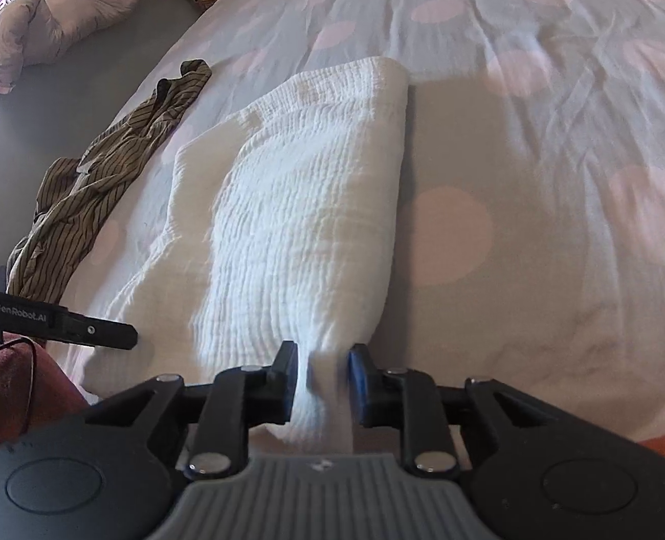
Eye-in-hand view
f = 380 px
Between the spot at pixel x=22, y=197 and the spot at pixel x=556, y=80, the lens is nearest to the spot at pixel x=556, y=80.
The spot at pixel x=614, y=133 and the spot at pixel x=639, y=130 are 0.02 metres apart.
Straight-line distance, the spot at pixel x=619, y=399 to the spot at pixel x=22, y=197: 1.78 metres.
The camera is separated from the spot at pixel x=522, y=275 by 0.21 metres.
